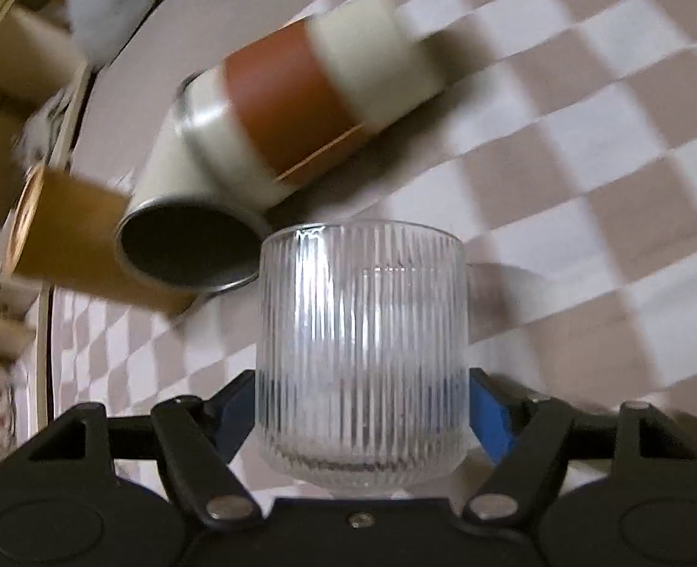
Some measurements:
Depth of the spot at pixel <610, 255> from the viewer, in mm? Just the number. 140
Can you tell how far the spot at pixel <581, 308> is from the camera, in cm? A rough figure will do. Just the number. 14
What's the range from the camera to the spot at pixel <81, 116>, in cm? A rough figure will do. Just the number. 79
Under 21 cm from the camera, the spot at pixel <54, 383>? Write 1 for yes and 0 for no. 0
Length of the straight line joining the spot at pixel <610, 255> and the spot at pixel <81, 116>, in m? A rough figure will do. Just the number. 0.98
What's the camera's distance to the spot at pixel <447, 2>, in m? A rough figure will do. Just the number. 0.21
